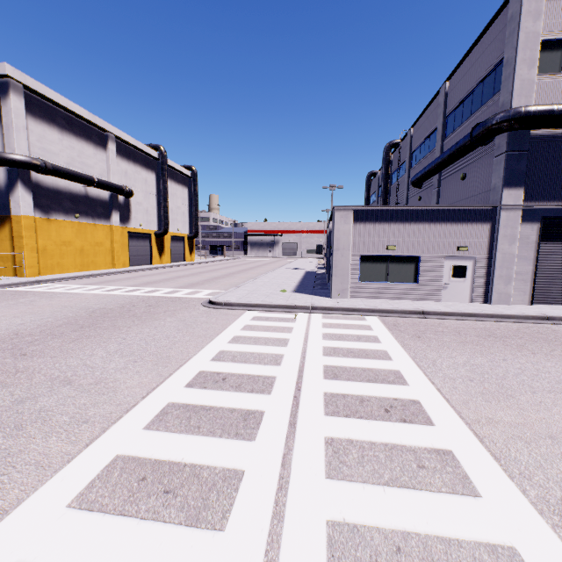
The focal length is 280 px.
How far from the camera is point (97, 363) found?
23.3ft

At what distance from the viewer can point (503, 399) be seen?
5.64 metres

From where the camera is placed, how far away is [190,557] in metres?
2.70

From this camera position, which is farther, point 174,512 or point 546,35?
point 546,35

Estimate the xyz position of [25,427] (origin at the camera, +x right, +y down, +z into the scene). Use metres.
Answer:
(-4.15, 2.38, 4.57)

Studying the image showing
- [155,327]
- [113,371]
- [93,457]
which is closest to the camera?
[93,457]

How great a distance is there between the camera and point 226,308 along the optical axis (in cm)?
1345

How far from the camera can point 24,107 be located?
72.2ft

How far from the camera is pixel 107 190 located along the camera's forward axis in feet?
98.9

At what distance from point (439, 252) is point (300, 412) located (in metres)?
12.9

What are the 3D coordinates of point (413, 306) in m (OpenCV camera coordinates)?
(6.41, 1.21, 13.62)

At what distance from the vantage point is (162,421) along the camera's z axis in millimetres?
4789

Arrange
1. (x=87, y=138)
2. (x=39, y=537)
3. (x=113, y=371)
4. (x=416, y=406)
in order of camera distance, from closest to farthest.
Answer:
(x=39, y=537), (x=416, y=406), (x=113, y=371), (x=87, y=138)

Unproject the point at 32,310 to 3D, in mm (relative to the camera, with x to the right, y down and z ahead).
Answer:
(-11180, 1326, 12664)

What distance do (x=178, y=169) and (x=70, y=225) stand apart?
22.5m

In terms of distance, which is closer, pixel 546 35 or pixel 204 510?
pixel 204 510

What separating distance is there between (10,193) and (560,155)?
35.6 m

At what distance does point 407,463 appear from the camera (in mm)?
3928

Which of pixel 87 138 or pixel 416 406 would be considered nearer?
pixel 416 406

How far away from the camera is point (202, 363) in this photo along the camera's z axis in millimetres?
7207

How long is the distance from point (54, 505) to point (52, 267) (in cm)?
2872

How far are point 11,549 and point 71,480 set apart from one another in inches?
32.1

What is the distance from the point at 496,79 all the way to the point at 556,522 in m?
19.7
